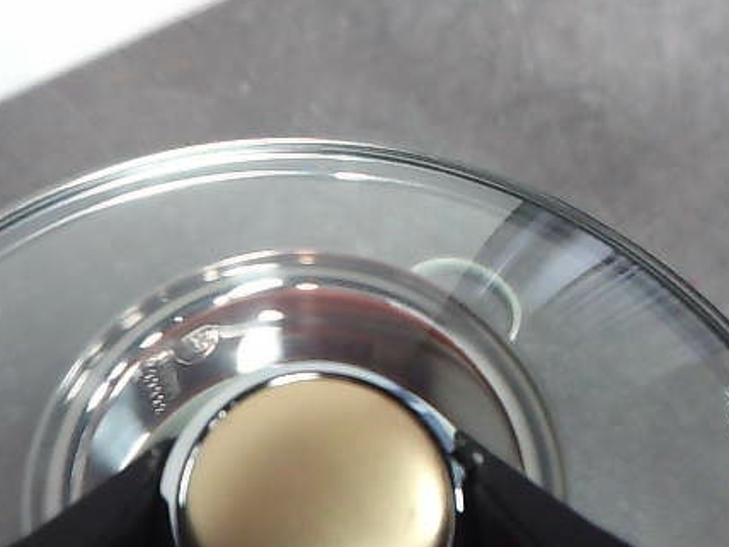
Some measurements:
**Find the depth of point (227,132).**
Judging by eye, point (227,132) is 69.5 centimeters from the camera.

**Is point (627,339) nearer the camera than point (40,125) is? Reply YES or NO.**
YES

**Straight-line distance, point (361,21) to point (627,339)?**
Between point (361,21) and point (627,339), the distance is 67.6 centimeters.

